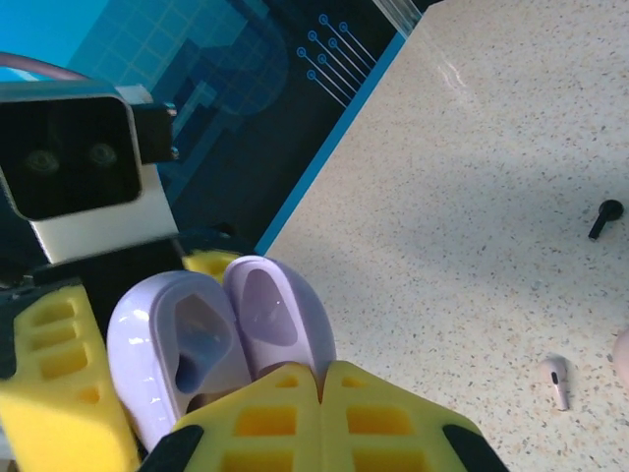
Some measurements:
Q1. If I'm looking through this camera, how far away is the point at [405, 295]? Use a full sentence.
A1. Measured from the camera, the point at [405, 295] is 402 millimeters away.

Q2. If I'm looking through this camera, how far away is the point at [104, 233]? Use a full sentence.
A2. Measured from the camera, the point at [104, 233] is 153 millimeters away.

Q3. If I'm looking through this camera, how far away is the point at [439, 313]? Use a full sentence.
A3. Measured from the camera, the point at [439, 313] is 360 millimeters away.

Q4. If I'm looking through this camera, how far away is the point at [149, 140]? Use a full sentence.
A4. Measured from the camera, the point at [149, 140] is 148 millimeters away.

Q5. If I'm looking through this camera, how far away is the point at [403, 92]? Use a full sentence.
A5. Measured from the camera, the point at [403, 92] is 617 millimeters away.

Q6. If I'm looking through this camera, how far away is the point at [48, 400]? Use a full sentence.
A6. Measured from the camera, the point at [48, 400] is 89 millimeters away.

